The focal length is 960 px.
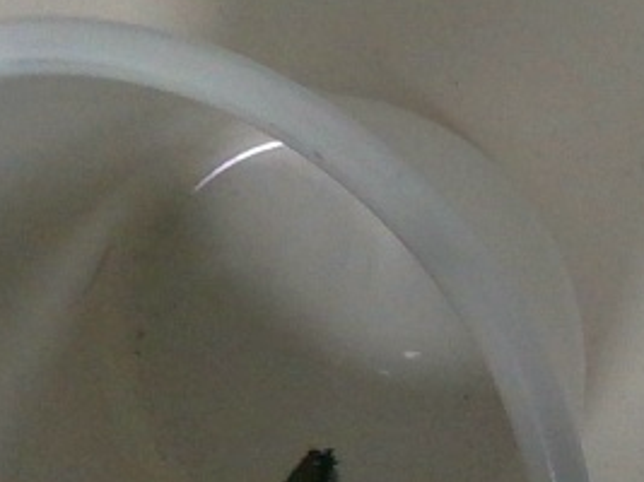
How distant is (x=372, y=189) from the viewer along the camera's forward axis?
0.261ft

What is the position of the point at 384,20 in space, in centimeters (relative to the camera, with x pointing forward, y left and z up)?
(15.7, -1.0, 3.6)

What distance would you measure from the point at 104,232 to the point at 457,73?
0.208ft

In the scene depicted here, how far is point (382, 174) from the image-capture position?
79mm

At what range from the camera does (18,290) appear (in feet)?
0.488

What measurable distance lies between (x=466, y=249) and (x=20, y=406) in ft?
0.317

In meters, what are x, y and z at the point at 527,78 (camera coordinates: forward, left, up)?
(0.151, -0.033, 0.026)

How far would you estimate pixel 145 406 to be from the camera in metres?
0.172

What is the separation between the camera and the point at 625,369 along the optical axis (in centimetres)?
15.1

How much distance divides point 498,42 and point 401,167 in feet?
0.262

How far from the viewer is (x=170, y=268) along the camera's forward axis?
0.551 ft

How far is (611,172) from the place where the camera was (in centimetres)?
14.8

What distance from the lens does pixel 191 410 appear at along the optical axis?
170mm

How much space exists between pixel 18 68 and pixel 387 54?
0.275ft

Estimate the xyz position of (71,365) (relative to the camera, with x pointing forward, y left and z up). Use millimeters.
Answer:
(163, 41, -21)

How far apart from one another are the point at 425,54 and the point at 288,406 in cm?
6.3

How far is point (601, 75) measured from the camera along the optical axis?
0.484ft
